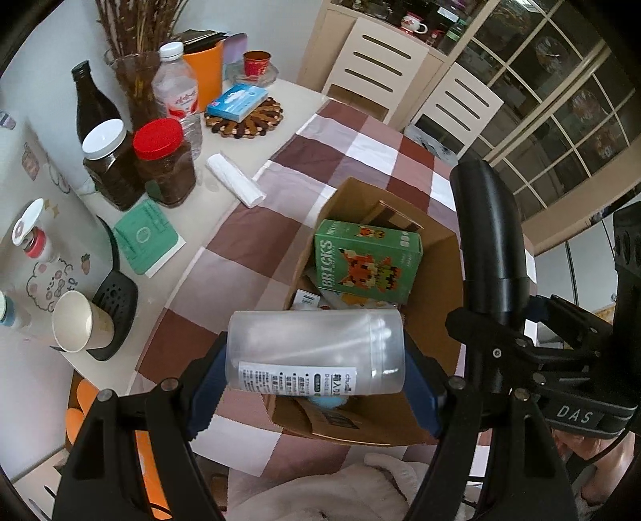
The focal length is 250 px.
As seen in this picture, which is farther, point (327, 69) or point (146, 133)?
point (327, 69)

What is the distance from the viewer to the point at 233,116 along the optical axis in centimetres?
39.2

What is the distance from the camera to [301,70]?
950 millimetres

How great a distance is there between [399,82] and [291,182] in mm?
942

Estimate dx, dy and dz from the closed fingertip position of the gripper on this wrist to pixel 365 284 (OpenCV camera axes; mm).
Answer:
(59, -17, 152)

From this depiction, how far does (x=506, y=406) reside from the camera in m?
0.060

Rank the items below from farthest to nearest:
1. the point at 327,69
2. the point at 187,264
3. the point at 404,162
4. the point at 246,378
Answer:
the point at 327,69
the point at 404,162
the point at 187,264
the point at 246,378

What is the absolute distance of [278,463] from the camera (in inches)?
10.39

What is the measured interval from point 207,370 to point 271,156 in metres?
0.424

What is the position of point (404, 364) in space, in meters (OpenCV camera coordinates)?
(0.040, 0.042, 0.099)

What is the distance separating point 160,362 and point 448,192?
688 millimetres

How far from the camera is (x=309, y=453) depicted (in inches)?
11.02

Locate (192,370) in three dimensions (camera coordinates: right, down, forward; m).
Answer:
(-0.048, 0.040, 0.083)

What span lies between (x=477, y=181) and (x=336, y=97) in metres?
1.223

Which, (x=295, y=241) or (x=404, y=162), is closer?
(x=295, y=241)

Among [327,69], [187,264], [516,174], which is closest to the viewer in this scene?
[187,264]

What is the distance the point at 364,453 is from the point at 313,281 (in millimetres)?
279

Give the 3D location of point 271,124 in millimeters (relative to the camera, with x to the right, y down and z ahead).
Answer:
(-87, -294, 436)

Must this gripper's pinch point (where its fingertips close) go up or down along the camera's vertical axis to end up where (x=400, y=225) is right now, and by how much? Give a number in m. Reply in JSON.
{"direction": "up", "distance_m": 0.085}

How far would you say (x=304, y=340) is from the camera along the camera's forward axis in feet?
0.342

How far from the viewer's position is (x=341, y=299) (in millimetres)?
303

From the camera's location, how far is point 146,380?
25.5 cm

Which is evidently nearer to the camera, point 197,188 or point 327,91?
point 197,188

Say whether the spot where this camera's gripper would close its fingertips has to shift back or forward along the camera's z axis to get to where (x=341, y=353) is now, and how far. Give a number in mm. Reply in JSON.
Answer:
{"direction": "back", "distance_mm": 29}

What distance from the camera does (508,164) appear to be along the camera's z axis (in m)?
1.210

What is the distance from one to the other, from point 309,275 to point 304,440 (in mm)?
235

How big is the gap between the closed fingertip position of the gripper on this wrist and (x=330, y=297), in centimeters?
18.0
